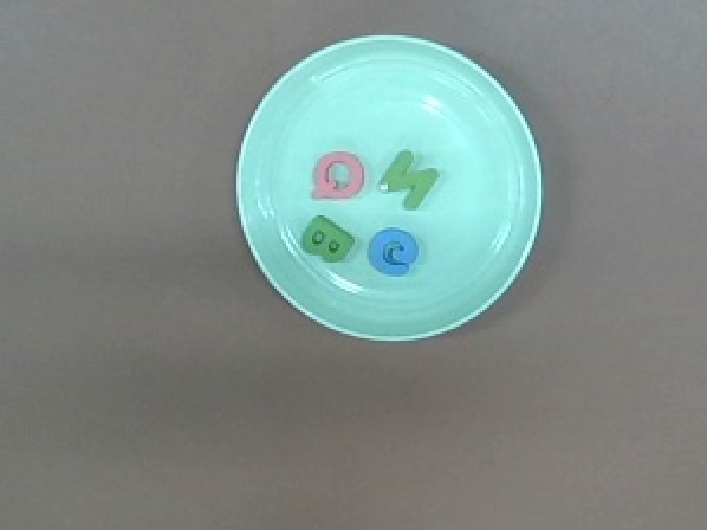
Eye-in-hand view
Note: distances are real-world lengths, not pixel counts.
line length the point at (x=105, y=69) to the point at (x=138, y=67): 0.9 inches
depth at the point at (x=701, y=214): 23.0 inches
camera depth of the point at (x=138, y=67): 25.0 inches
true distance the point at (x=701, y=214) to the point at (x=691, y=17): 5.1 inches
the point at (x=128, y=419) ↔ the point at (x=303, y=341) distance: 5.5 inches
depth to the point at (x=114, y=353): 26.6 inches
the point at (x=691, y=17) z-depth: 22.2 inches
